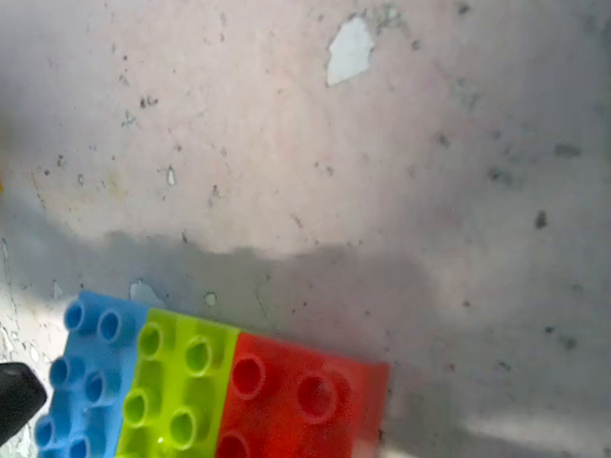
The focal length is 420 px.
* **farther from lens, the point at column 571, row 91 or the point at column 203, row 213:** The point at column 203, row 213
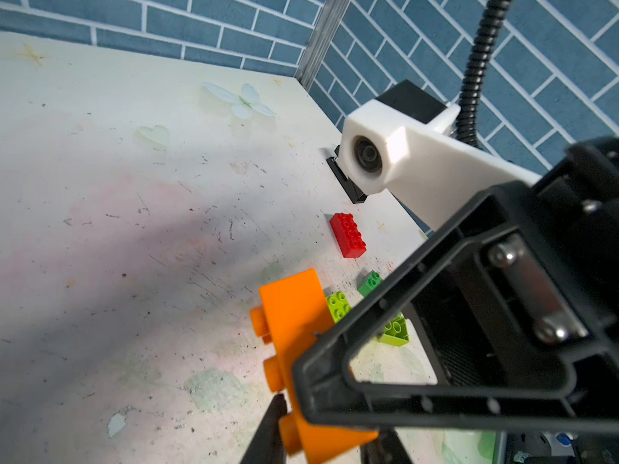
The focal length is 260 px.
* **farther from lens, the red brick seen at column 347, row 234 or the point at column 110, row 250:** The red brick seen at column 347, row 234
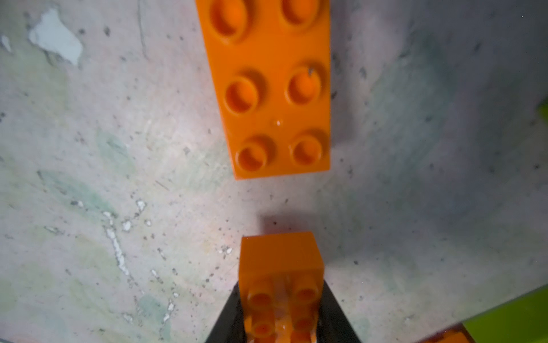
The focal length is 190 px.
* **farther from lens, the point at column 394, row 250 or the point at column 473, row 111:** The point at column 394, row 250
